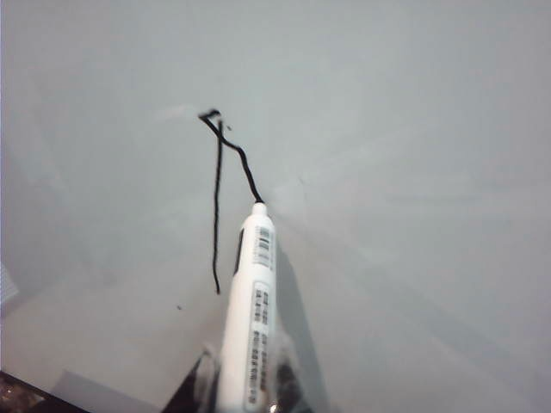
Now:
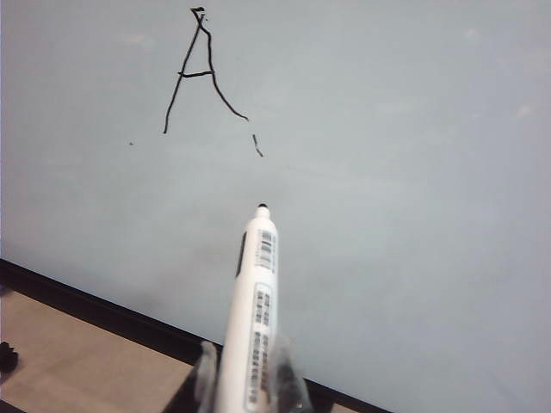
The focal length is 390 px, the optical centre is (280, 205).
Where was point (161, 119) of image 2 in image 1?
[209, 275]
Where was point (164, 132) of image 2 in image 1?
[217, 291]
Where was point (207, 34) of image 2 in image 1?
[238, 151]
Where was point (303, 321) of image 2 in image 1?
out of view
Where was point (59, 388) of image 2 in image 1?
out of view
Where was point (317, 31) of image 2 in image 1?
[457, 103]
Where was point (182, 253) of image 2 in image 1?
out of view
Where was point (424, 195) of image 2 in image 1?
out of view
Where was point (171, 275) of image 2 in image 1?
out of view
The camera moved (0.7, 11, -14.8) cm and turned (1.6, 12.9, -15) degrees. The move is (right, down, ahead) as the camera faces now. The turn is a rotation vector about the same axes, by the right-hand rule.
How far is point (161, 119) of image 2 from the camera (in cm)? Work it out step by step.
Match in image 1: (209, 275)
Lens distortion: small
Without the rotation = (209, 275) rotated by (-1.6, -12.9, 15) degrees = (94, 257)
Disparity in y = 257 - 119 = 138 px
Pixels from centre = 257 - 205 = 52 px
Depth = (focal length · move down - pixels from centre · move ahead) / disparity = (390 · 11 - 52 · (-14.8)) / 138 = (4290 - (-769.6)) / 138 = 5059.6 / 138 = 36.7 cm
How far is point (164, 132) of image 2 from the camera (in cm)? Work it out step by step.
Match in image 1: (217, 291)
Lens distortion: small
Without the rotation = (217, 291) rotated by (-1.6, -12.9, 15) degrees = (98, 276)
Disparity in y = 276 - 132 = 144 px
Pixels from centre = 276 - 205 = 71 px
Depth = (focal length · move down - pixels from centre · move ahead) / disparity = (390 · 11 - 71 · (-14.8)) / 144 = (4290 - (-1050.8)) / 144 = 5340.8 / 144 = 37.1 cm
